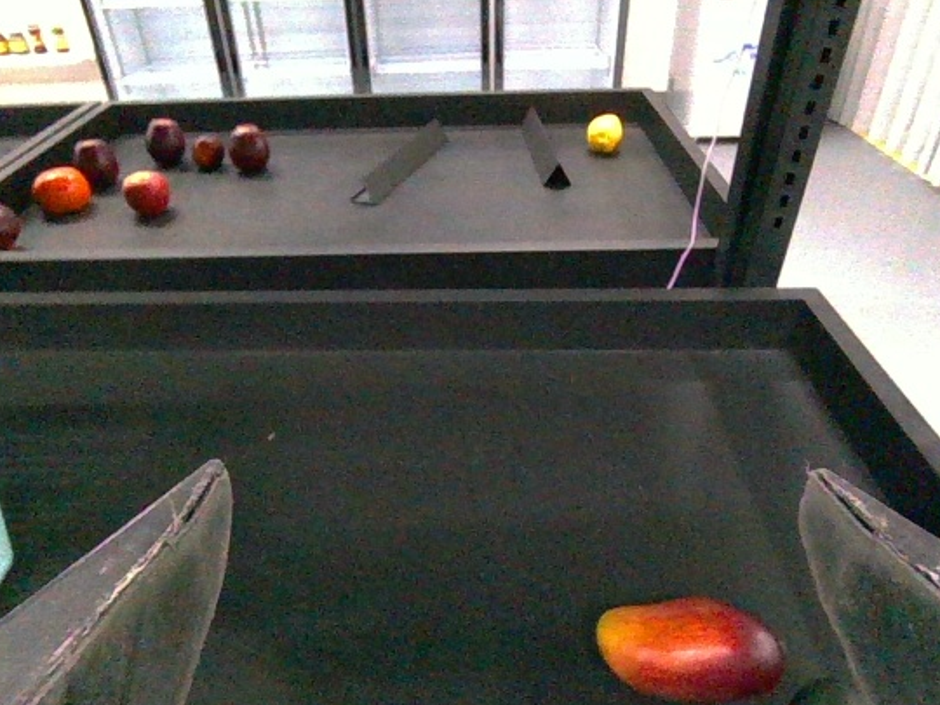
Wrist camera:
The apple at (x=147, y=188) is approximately 7 cm in width.
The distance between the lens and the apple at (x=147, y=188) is 115 cm.
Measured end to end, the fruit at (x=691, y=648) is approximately 12 cm.
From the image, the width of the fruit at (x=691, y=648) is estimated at 7 cm.
